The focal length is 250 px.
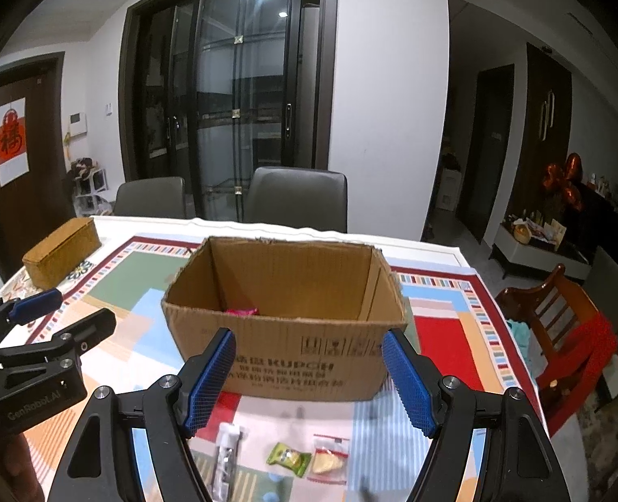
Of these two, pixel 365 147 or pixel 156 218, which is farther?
pixel 365 147

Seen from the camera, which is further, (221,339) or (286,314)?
(286,314)

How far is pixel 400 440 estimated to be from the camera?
0.733 feet

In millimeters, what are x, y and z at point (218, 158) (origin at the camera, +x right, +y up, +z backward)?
(-597, 619, -1502)

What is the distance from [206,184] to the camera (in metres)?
1.621

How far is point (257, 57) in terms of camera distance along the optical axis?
3.698ft

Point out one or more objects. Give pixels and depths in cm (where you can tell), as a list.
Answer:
- green candy (288,458): 19.8 cm
- pink wrapper (243,311)
- clear packet (226,454)
- red cushion (595,339)
- open cardboard box (289,348): 21.5 cm
- yellow snack (330,458): 20.2 cm

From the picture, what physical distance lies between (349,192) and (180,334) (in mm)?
1259

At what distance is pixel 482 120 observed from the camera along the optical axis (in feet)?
7.508

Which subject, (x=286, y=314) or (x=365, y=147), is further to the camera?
(x=365, y=147)

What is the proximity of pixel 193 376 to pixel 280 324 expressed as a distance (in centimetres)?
12.9

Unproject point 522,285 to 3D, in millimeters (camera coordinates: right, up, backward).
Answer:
(1996, -293, -1695)

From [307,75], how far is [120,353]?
4.789ft

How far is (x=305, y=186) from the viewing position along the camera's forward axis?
0.901 m

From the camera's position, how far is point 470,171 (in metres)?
2.717

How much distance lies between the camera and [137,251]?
57.2 centimetres

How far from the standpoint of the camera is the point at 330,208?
0.893 meters

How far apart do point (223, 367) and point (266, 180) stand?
89.9 centimetres
